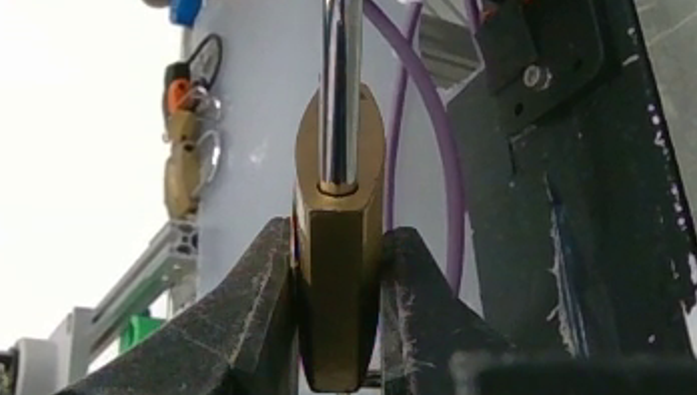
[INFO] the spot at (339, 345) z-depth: 4.8 inches
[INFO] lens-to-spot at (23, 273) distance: 88.1 inches
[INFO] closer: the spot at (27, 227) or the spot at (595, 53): the spot at (595, 53)
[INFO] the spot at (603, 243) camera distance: 13.9 inches
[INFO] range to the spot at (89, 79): 92.0 inches
